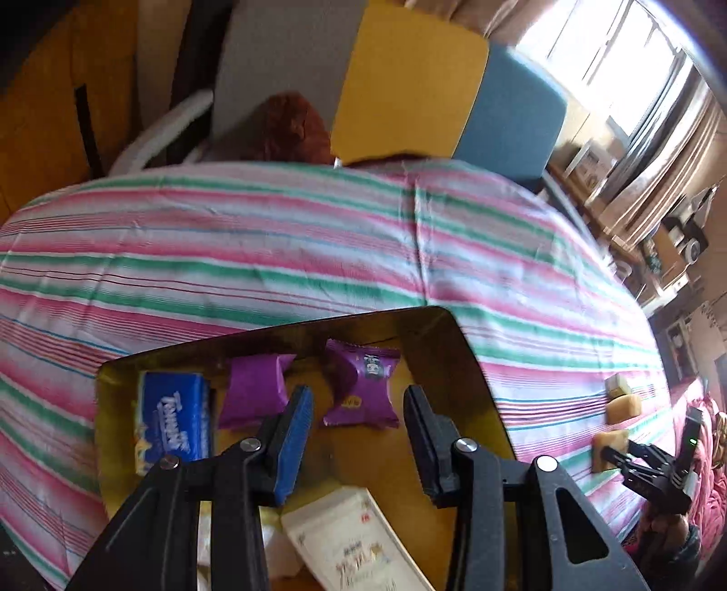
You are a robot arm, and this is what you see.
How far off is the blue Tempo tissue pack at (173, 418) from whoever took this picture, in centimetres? 14.1 centimetres
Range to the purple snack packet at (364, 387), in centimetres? 18.0 centimetres
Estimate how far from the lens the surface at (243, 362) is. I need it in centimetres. 17.0 centimetres
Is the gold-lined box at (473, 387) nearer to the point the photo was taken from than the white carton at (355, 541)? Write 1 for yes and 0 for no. 0
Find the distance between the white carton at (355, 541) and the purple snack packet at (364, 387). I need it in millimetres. 99 millimetres
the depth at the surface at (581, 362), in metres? 0.318 metres
